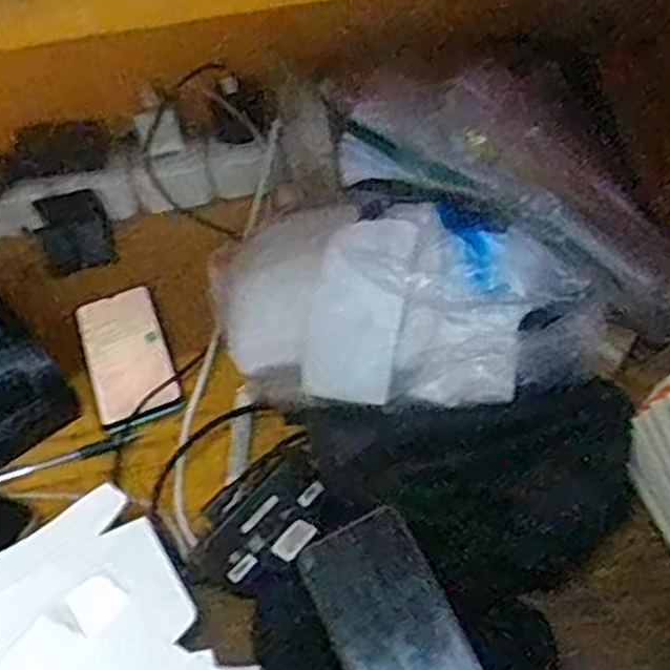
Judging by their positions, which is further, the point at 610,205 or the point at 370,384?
the point at 610,205

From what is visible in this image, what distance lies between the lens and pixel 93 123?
846mm

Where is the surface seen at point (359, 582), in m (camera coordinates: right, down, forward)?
(0.016, 0.164, 0.548)

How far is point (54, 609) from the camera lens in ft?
1.91

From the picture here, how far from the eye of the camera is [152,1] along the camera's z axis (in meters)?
0.42

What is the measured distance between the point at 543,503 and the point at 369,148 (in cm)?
29.7

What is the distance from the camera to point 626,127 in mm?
586

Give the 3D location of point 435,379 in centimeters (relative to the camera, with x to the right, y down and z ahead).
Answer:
(7.0, 3.1, 58.0)

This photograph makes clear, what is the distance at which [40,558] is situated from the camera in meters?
0.61

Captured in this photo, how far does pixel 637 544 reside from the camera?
0.58 m

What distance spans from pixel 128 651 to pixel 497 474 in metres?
0.28

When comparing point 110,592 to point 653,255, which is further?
point 653,255

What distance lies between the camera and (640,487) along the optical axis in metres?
0.58

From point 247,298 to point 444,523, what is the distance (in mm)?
217

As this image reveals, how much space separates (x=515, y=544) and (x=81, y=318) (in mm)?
461

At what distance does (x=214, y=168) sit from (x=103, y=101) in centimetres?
12.4

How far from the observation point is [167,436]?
687 millimetres

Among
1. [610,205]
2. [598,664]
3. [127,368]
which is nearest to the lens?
[598,664]

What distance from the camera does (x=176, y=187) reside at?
87.6cm

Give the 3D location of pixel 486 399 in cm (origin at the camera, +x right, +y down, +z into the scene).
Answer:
(10.7, 4.6, 58.4)

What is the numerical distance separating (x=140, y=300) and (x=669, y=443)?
492mm

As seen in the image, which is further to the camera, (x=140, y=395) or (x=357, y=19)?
(x=140, y=395)

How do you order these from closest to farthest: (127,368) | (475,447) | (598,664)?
1. (598,664)
2. (475,447)
3. (127,368)
